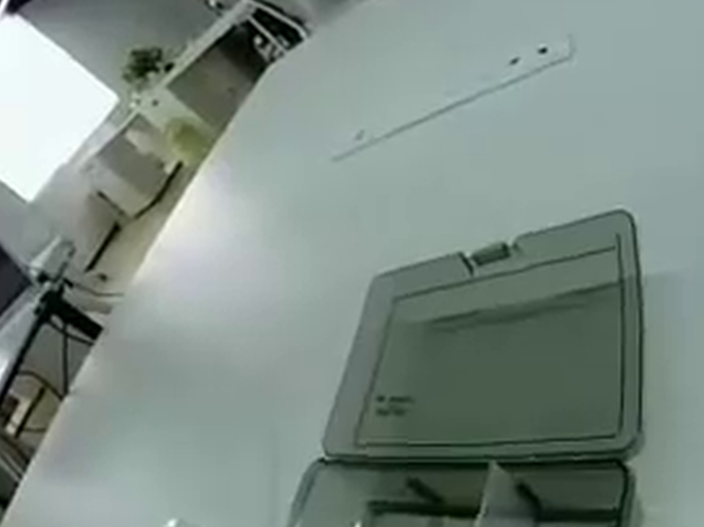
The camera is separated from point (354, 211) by 51.8 cm.
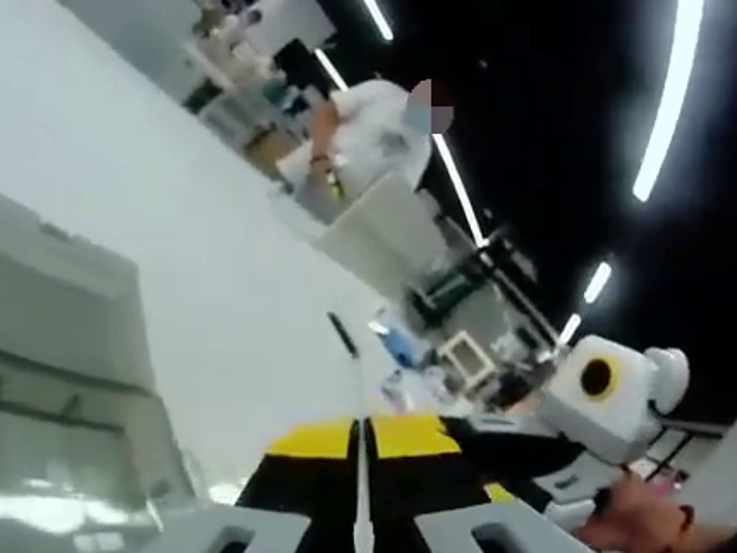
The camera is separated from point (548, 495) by 13.3 cm.
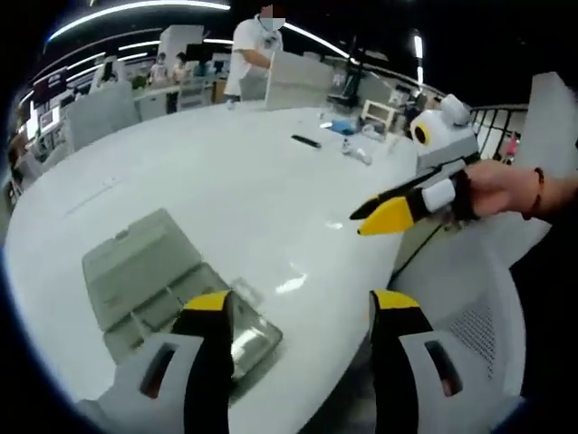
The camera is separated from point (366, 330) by 20.0 cm.
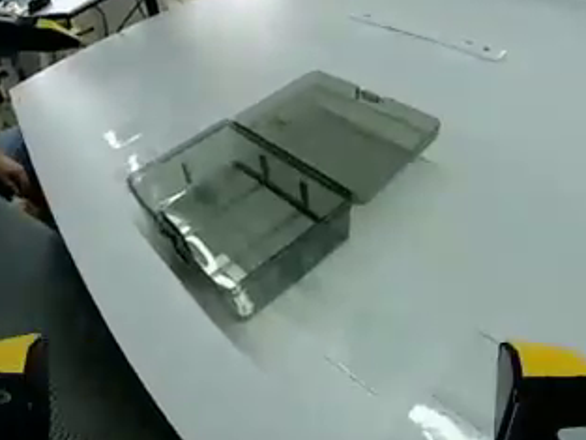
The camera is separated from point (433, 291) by 27.1 cm.
